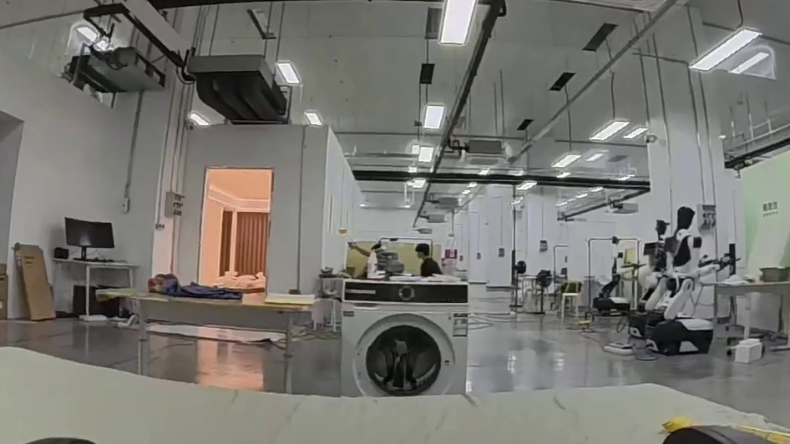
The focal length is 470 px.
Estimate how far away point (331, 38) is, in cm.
866.6
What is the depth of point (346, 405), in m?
1.065
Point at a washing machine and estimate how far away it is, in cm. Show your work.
Position in the image: (403, 329)
Edge pixels: (341, 337), (467, 337)
Span in pixels = 467 - 341 = 126 px
True span ≈ 58.3 cm
Distance = focal length × true span / span in pixels = 470 × 58.3 / 126 = 217.5 cm
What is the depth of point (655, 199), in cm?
690.3
